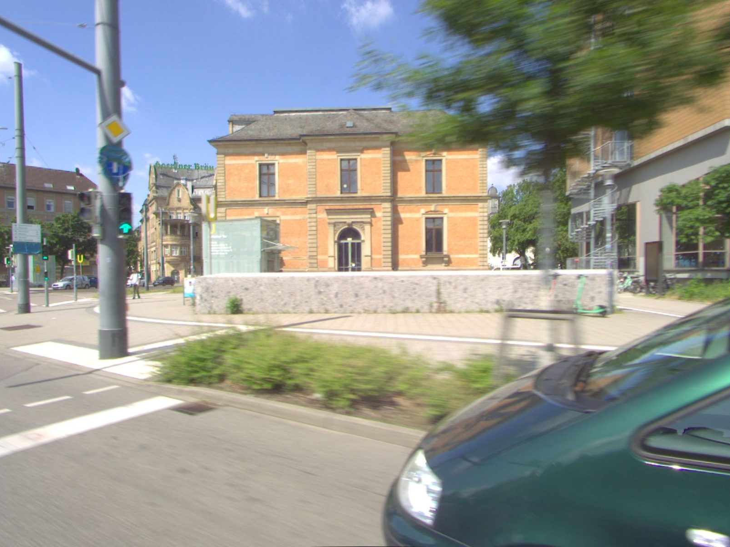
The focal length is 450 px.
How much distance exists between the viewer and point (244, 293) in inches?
636

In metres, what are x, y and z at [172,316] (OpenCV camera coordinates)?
(-6.73, 1.44, 15.63)

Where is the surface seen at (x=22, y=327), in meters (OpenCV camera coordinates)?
(-10.70, 1.63, 13.93)

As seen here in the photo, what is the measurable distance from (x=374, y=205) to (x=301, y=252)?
6.31 metres

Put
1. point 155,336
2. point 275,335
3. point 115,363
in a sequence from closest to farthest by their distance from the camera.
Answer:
point 275,335
point 115,363
point 155,336

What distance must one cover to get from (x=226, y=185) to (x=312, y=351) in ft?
100.0

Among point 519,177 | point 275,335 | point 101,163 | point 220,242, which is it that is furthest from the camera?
point 220,242

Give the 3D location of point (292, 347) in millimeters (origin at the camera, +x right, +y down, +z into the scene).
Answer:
(-979, 954, 6020)

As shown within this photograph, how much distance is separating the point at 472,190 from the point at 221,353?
28.5m

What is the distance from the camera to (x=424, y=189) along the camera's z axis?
1291 inches

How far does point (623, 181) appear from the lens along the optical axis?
29.6 meters

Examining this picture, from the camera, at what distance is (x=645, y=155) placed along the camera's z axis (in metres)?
4.55

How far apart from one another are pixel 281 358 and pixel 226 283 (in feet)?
37.4

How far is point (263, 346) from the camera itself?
6516 mm

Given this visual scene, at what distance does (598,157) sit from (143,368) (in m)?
7.46

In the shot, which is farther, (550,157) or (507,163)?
(507,163)

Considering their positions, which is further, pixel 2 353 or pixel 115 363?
pixel 2 353

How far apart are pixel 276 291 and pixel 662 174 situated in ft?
75.3

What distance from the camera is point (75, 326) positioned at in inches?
542

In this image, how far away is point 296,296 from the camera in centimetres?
1579

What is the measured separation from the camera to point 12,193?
2888 inches

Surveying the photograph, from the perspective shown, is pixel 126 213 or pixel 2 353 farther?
pixel 2 353

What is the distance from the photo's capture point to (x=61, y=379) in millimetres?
7016
